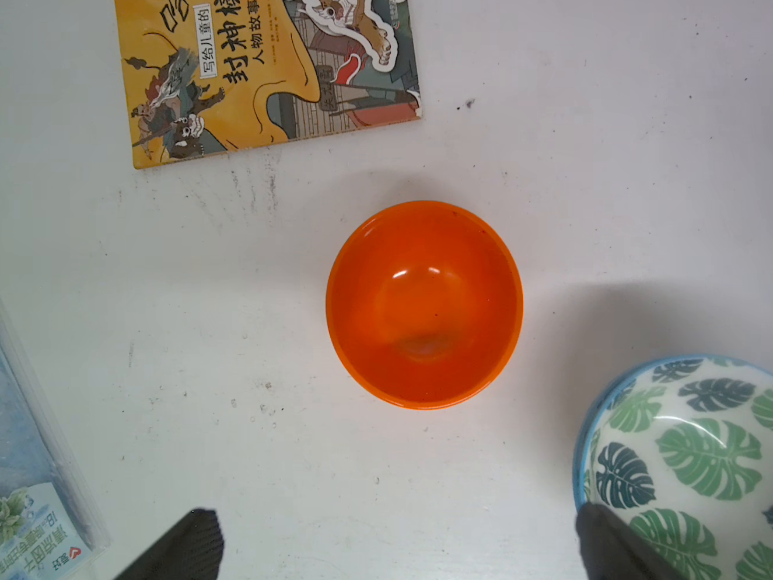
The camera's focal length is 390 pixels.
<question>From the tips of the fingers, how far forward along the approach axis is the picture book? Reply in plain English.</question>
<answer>Approx. 11.6 in.</answer>
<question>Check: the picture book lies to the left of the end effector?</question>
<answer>yep</answer>
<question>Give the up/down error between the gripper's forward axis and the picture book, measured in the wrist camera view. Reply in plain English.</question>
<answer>Shift 4.4 in up to line up.</answer>
